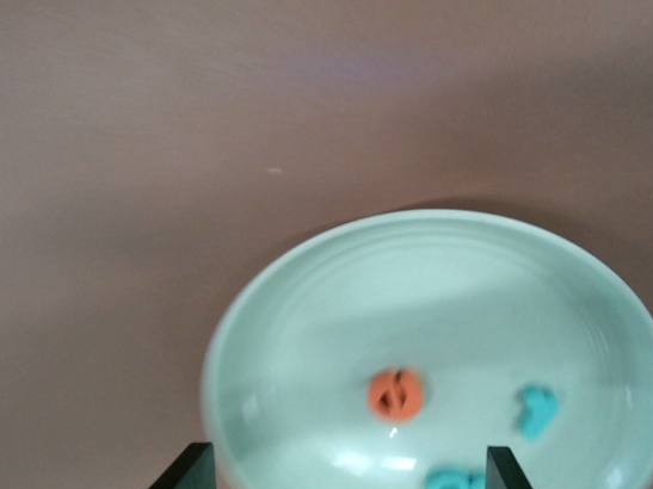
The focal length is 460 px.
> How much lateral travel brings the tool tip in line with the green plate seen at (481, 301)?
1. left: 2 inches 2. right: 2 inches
2
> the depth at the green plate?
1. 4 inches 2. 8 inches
2
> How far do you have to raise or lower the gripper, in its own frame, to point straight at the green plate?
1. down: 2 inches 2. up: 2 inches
2
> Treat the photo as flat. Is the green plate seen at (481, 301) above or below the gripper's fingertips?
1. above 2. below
1
